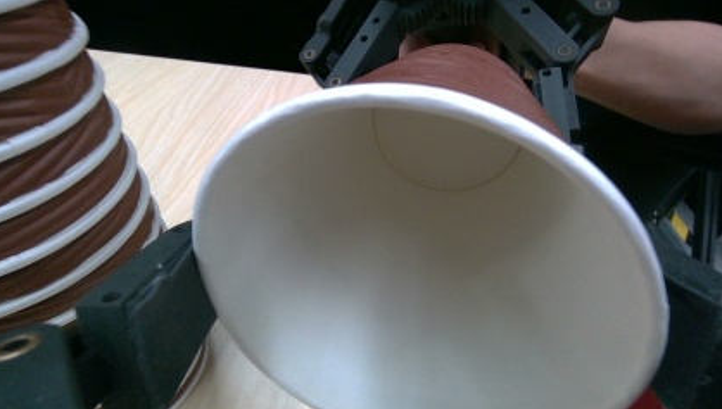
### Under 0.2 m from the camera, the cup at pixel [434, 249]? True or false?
true

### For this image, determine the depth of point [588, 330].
0.073 m

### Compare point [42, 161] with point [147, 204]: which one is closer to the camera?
point [42, 161]

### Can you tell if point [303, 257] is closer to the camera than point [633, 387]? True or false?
false

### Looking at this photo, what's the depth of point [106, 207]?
0.118 m

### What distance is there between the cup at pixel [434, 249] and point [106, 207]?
0.106 m

